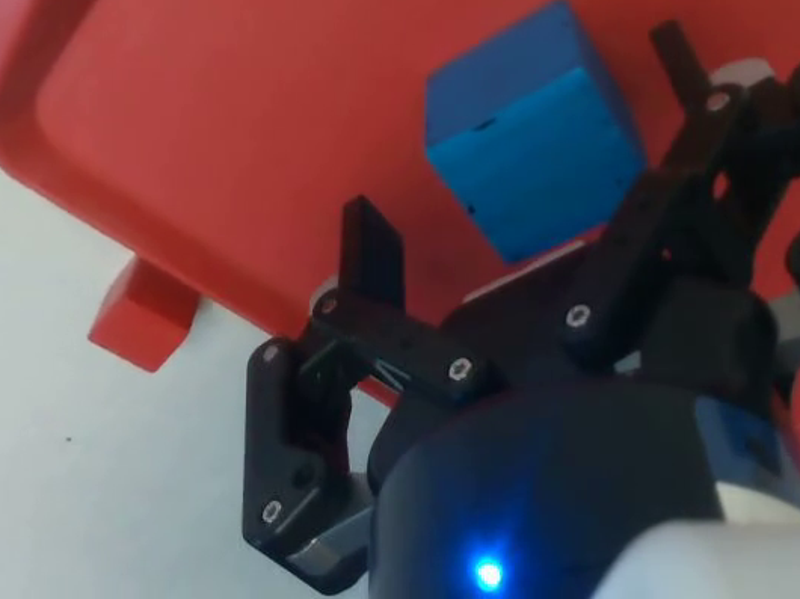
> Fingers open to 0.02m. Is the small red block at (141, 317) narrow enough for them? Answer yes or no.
No
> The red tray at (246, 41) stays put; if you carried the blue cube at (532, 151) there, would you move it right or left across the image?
left
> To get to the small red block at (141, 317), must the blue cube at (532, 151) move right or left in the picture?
left
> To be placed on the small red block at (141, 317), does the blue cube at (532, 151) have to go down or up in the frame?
down
